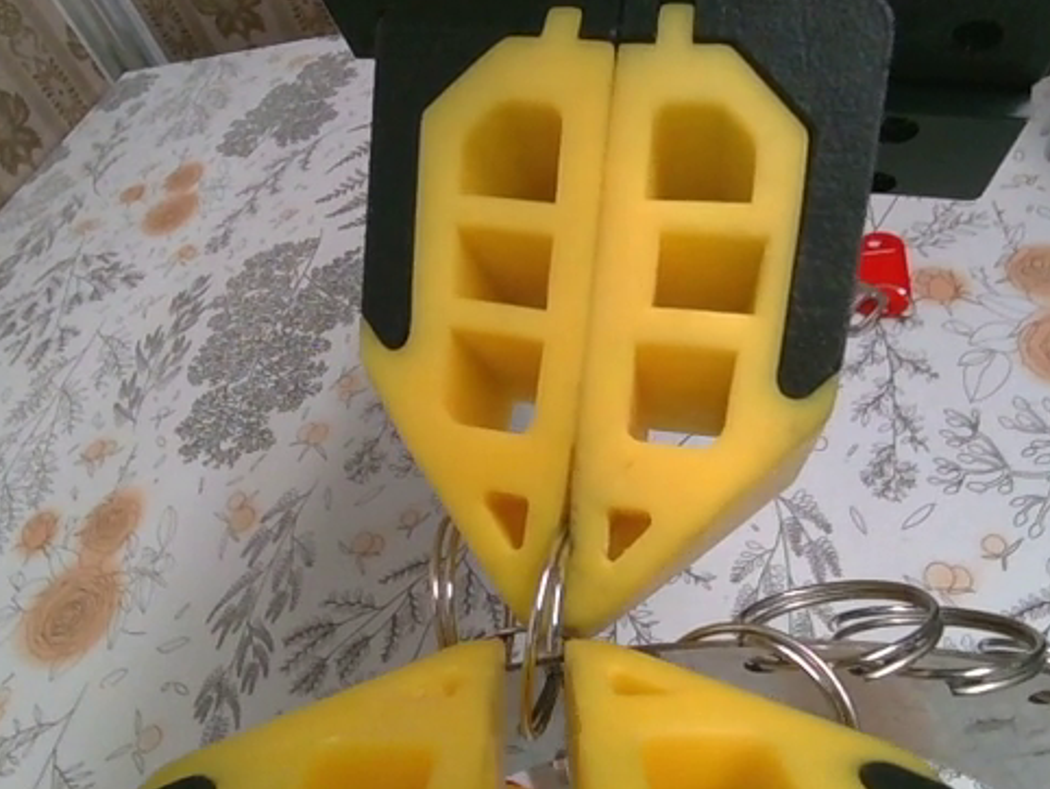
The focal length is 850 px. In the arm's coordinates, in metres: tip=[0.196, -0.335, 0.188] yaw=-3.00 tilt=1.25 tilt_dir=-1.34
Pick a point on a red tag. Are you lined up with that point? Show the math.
Red tag: at (883, 273)
Where the gripper would land if lowered vertically: (535, 678)
Gap right in the picture ~ 0.103 m
Gap up in the picture ~ 0.227 m
Picture right, in the arm's axes = (cos(yaw), sin(yaw)) = (cos(-3.00), sin(-3.00)) = (-0.990, -0.141)
Picture up, in the arm's axes = (-sin(yaw), cos(yaw)) = (0.141, -0.990)
Move = gap right * picture right + gap up * picture up = 0.103 * (-0.990, -0.141) + 0.227 * (0.141, -0.990) = (-0.070, -0.239) m
Target = tip + move = (0.196, -0.335) + (-0.070, -0.239) = (0.126, -0.574) m
Distance to move = sqrt((-0.070)**2 + (-0.239)**2) = 0.249 m
Lined up (within 0.02 m)? 0.249 >= 0.02, so no
